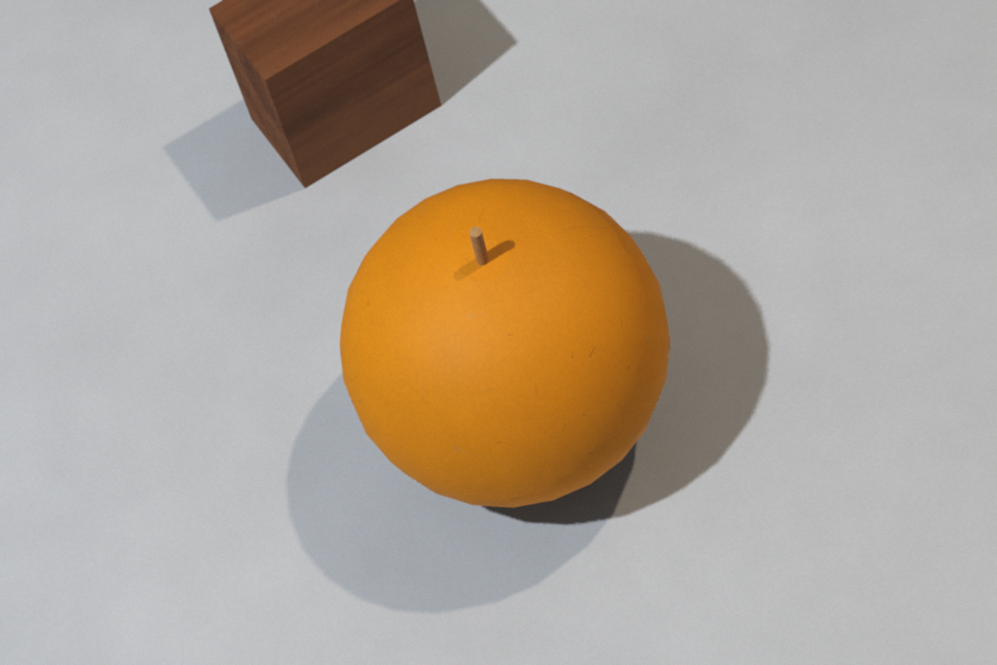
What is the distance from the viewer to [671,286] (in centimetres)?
51.2

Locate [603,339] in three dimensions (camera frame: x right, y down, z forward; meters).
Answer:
(0.021, 0.001, 0.444)

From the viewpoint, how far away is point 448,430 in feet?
1.459

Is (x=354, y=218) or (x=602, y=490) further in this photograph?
(x=354, y=218)

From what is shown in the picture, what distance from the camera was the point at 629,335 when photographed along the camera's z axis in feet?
1.473

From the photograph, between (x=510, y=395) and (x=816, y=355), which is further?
(x=816, y=355)

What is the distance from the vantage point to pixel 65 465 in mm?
510

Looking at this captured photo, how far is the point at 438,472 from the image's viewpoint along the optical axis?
0.454m

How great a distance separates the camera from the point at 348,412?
0.507 metres

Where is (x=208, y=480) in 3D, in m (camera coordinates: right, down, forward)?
(-0.065, 0.033, 0.502)

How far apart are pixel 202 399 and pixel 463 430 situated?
3.67 inches

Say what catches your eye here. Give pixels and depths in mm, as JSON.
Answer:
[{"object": "block", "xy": [327, 75], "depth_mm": 516}]

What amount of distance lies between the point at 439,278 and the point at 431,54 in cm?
12.7

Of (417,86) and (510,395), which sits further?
(417,86)

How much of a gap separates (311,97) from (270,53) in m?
0.016

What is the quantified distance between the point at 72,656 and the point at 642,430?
133mm

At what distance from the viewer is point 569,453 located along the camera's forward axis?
44.9cm

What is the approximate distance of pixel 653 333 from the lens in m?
0.456
